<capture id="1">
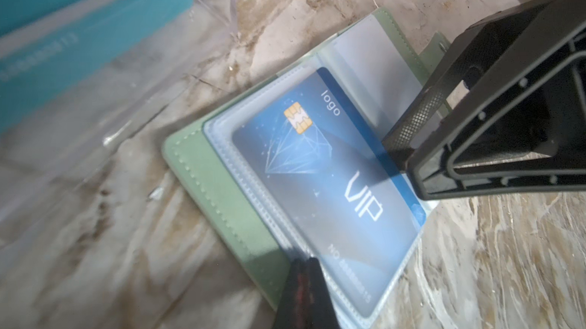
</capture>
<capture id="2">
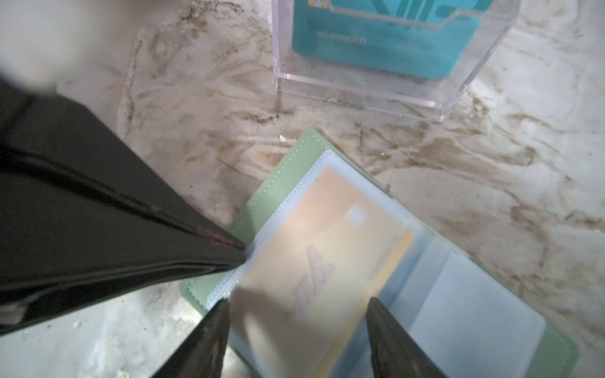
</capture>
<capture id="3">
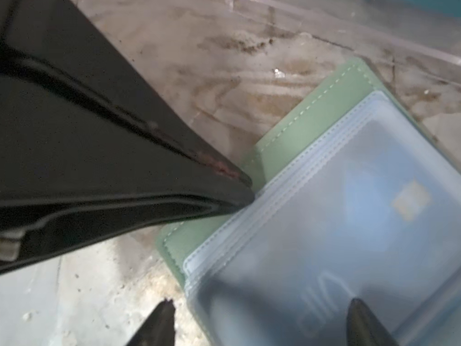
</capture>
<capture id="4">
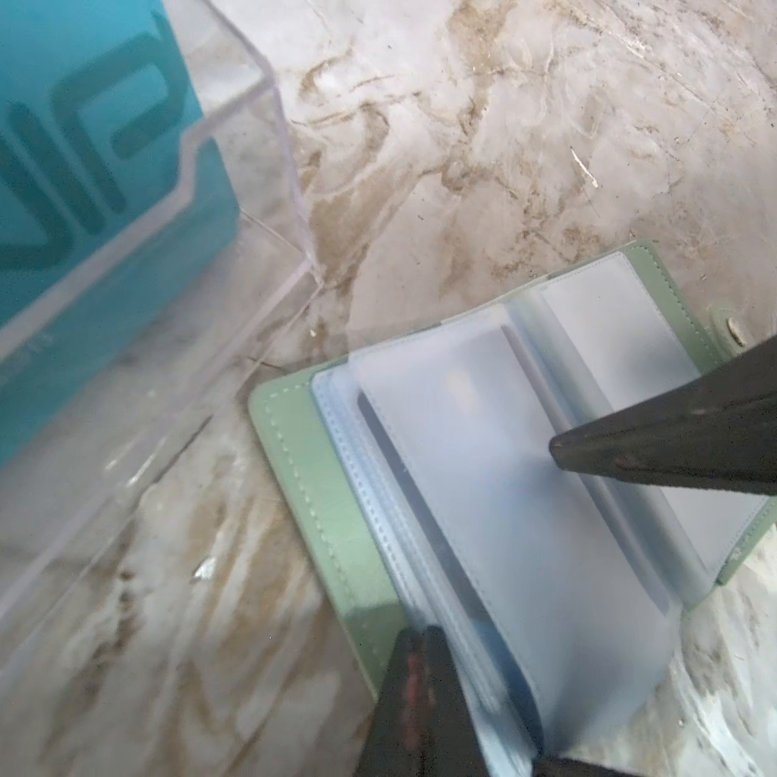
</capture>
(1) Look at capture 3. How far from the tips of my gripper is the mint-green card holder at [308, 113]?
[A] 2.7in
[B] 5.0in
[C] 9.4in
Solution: [A]
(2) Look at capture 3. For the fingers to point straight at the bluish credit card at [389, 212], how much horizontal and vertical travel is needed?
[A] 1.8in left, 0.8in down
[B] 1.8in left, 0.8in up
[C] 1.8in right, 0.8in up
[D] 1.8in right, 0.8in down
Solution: [C]
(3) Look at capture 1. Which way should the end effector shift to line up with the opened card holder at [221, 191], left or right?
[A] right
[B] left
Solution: [B]
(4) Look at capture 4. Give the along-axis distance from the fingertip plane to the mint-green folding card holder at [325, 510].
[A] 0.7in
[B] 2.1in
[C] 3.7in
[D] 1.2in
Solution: [A]
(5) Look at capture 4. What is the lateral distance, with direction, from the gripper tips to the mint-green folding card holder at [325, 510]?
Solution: 0.8in left
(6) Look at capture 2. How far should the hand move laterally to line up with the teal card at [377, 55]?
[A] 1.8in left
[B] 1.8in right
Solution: [B]
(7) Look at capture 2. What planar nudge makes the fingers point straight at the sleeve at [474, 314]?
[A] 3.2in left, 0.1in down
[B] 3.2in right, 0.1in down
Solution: [B]
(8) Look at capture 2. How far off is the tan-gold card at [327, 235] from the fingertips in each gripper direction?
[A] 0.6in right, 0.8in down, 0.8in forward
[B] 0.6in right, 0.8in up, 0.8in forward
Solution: [B]
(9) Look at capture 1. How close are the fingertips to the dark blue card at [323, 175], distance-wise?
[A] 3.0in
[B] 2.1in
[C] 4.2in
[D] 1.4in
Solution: [D]
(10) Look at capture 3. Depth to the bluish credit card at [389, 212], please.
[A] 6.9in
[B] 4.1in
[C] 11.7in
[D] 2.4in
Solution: [B]
